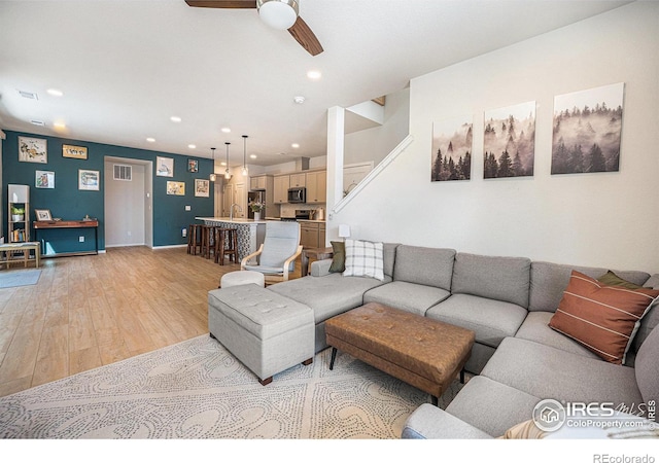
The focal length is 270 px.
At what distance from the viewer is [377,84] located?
3449mm

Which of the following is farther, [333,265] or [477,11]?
[333,265]

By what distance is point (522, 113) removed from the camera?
2.54 meters

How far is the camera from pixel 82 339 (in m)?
2.44

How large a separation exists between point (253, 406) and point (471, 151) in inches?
117

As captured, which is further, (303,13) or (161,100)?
(161,100)

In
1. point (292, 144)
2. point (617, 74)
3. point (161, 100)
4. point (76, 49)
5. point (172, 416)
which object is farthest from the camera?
point (292, 144)

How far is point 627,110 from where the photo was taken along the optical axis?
82.1 inches

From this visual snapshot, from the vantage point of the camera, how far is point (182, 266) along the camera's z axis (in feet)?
18.0

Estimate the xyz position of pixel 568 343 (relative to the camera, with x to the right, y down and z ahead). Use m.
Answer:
(1.42, 0.66, 1.61)

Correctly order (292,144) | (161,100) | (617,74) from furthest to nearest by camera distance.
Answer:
(292,144) → (161,100) → (617,74)

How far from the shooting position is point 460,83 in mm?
2945

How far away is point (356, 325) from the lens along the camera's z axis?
1909 mm

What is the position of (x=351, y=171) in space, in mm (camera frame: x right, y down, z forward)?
(480, -1306, 5914)

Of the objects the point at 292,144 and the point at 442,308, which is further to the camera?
the point at 292,144

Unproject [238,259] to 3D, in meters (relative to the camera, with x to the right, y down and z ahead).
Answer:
(-2.05, 0.64, 6.12)

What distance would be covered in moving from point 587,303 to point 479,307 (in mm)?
649

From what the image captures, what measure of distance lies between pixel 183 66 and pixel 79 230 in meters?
6.03

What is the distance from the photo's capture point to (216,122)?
5012 millimetres

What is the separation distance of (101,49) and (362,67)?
8.67ft

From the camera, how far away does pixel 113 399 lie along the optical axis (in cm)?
169

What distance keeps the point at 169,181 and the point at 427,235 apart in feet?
24.8

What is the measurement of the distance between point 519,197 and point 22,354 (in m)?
4.46
